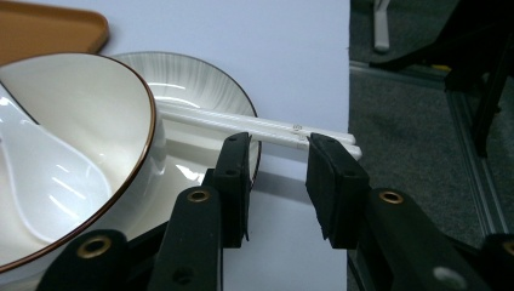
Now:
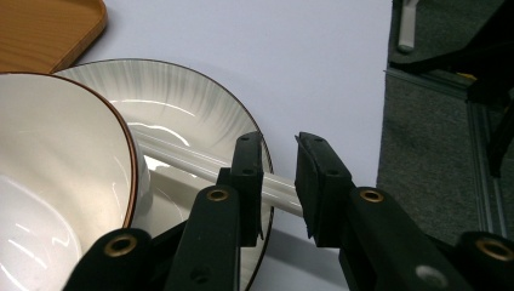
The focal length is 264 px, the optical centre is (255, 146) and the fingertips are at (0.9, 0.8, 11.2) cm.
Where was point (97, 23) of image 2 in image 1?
[101, 33]
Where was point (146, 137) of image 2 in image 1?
[162, 105]
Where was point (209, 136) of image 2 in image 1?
[206, 105]
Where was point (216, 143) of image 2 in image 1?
[214, 108]
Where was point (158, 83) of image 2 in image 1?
[158, 69]
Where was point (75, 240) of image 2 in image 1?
[106, 180]
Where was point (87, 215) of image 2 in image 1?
[113, 168]
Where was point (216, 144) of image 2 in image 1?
[215, 108]
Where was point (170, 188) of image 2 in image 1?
[181, 149]
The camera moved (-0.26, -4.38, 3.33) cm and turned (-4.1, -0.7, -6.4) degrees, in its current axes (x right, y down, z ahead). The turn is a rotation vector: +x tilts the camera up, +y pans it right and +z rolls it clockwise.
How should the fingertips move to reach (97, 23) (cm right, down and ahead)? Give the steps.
Same point in image 1: (101, 33)
Lens distortion: small
With the camera's turn undone = (101, 33) rotated by (4.1, 0.7, 6.4) degrees = (115, -6)
Parallax in y = -6 − 23 = -29 px
Pixels from centre = -6 − 146 = -152 px
Depth = (focal length × move down − pixels from centre × move ahead) / parallax = (264 × (-4.38) − (-152) × 3.33) / (-29) = (-1156.32 − (-506.16)) / (-29) = -650.16 / (-29) = 22.4 cm
Right of the camera ≈ -13.6 cm
Down from the camera ≈ -10.5 cm
From the fingertips = (right, down, depth) − fingertips = (-13.6, -10.5, 22.4) − (0.9, 0.8, 11.2) = (-14.5, -11.3, 11.2) cm
Between the fingers? no
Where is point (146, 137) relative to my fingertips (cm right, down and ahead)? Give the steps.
Same point in image 1: (162, 105)
Lens distortion: small
With the camera's turn undone = (162, 105) rotated by (4.1, 0.7, 6.4) degrees = (170, 76)
Parallax in y = 76 − 137 = -61 px
Pixels from centre = 76 − 146 = -70 px
Depth = (focal length × move down − pixels from centre × move ahead) / parallax = (264 × (-4.38) − (-70) × 3.33) / (-61) = (-1156.32 − (-233.1)) / (-61) = -923.22 / (-61) = 15.1 cm
Right of the camera = (x − centre x) × depth / focal length = (146 − 255) × 15.1 / 264 = -6.2 cm
Down from the camera = (y − centre y) × depth / focal length = (137 − 146) × 15.1 / 264 = -0.5 cm
From the fingertips = (right, down, depth) − fingertips = (-6.2, -0.5, 15.1) − (0.9, 0.8, 11.2) = (-7.1, -1.3, 3.9) cm
Between the fingers? no
